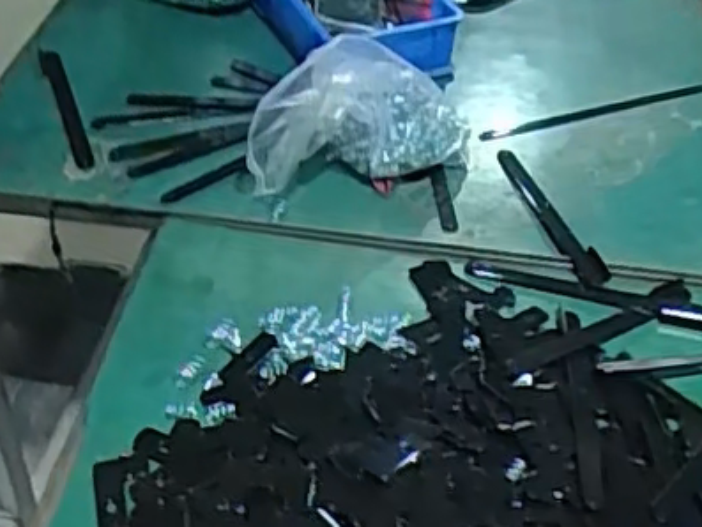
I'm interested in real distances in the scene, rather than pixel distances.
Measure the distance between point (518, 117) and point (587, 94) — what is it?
78 mm

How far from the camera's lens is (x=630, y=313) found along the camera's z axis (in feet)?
2.738

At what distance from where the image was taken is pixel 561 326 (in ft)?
2.693

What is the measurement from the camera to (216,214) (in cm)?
89.5

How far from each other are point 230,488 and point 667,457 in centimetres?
31.9

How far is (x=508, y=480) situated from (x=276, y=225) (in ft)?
1.071

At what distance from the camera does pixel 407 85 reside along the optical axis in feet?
3.147

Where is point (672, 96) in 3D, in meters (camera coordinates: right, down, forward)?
(0.343, -0.178, 1.038)

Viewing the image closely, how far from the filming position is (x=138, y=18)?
120.3cm

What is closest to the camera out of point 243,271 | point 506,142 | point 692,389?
point 692,389

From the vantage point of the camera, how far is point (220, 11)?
1176mm

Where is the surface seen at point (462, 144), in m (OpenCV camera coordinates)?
(0.107, -0.115, 0.947)

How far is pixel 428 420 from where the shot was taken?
2.350 feet

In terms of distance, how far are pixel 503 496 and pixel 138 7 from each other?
787 millimetres

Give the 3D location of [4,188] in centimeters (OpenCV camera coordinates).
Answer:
(-30.8, -6.7, 89.6)

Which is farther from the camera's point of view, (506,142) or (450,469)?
(506,142)

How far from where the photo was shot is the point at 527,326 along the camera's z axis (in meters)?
0.815

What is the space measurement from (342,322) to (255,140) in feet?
0.753

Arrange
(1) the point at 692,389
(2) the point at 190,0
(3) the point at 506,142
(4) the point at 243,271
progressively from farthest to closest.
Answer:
(2) the point at 190,0
(3) the point at 506,142
(4) the point at 243,271
(1) the point at 692,389

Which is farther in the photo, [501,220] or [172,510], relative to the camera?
[501,220]

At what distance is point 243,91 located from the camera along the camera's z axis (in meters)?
1.078

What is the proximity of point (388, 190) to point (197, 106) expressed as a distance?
24.0 centimetres

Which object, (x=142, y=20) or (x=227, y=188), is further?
(x=142, y=20)
